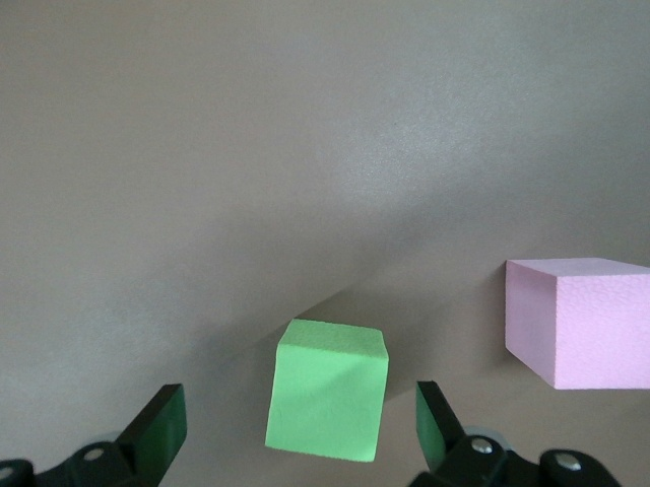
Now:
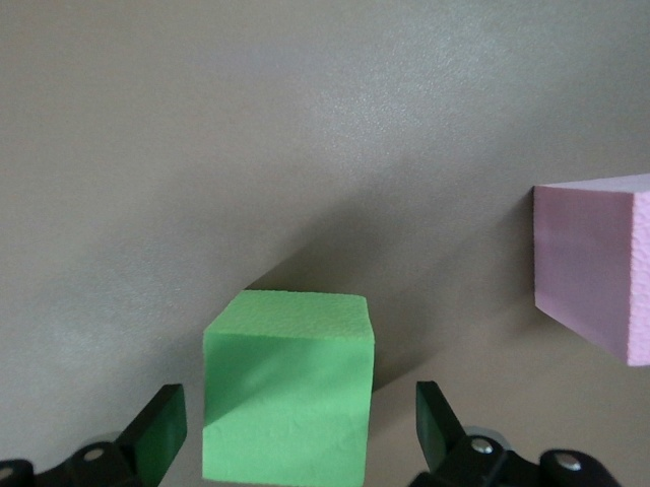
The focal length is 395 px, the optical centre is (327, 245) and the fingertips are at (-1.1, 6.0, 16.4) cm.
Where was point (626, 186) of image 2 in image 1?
[559, 269]
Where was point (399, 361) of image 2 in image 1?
[404, 380]
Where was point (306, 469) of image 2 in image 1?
[336, 444]
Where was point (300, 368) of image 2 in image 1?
[338, 374]
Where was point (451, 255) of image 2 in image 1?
[445, 305]
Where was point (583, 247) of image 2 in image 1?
[532, 307]
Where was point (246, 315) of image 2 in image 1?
[301, 336]
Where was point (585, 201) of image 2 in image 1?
[533, 276]
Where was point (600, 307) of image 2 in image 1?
[541, 349]
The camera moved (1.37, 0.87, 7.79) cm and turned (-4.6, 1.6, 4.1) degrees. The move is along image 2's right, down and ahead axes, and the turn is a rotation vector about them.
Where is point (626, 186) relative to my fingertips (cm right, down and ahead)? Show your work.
Match in image 1: (559, 269)
Lens distortion: small
Corrected for the turn = (559, 269) rotated by (4.6, -1.6, -4.1) degrees = (544, 221)
Parallax in x = 544 - 626 = -82 px
Pixels from centre = 544 - 327 = 217 px
Depth = (focal length · move right - pixels from centre · move ahead) / parallax = (395 · 1.37 - 217 · 7.79) / (-82) = (541.15 - 1690.43) / (-82) = -1149.28 / (-82) = 14.0 cm
Right of the camera = (x - centre x) · depth / focal length = (626 - 327) · 14.0 / 395 = 10.6 cm
Down from the camera = (y - centre y) · depth / focal length = (186 - 245) · 14.0 / 395 = -2.1 cm
Offset = (right, down, depth) - fingertips = (10.6, -2.1, 14.0) - (-1.1, 6.0, 16.4) = (11.7, -8.1, -2.4) cm
Would the fingertips close on that exact spot? no
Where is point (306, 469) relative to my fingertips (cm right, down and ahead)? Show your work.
Match in image 1: (336, 444)
Lens distortion: small
Corrected for the turn = (336, 444) rotated by (4.6, -1.6, -4.1) degrees = (337, 405)
Parallax in y = 405 - 469 = -64 px
Pixels from centre = 405 - 245 = 160 px
Depth = (focal length · move down - pixels from centre · move ahead) / parallax = (395 · 0.87 - 160 · 7.79) / (-64) = (343.65 - 1246.4) / (-64) = -902.75 / (-64) = 14.1 cm
Right of the camera ≈ -0.8 cm
Down from the camera ≈ 8.1 cm
Offset = (right, down, depth) - fingertips = (-0.8, 8.1, 14.1) - (-1.1, 6.0, 16.4) = (0.3, 2.1, -2.3) cm
Would the fingertips close on that exact spot? no
